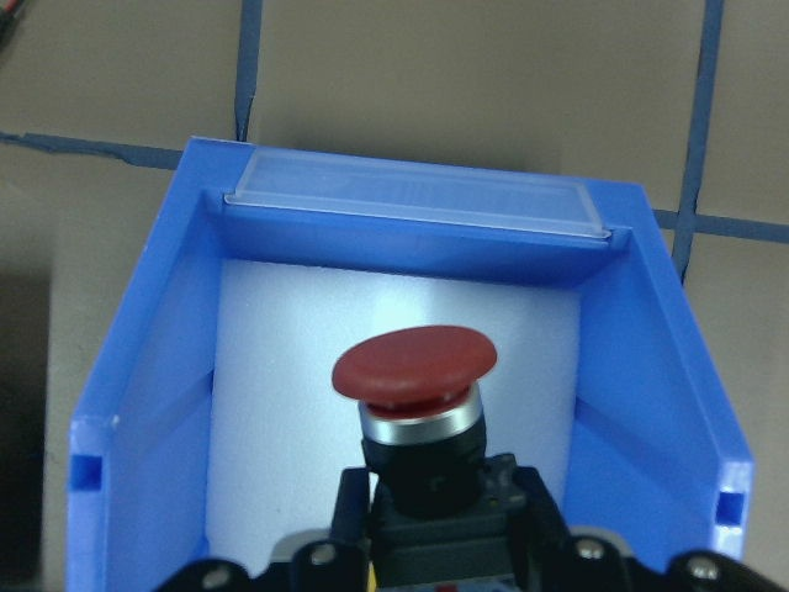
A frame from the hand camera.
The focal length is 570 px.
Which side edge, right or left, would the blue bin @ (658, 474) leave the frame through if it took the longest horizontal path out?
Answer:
Left.
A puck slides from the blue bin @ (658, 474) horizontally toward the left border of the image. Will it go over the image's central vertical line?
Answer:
Yes.
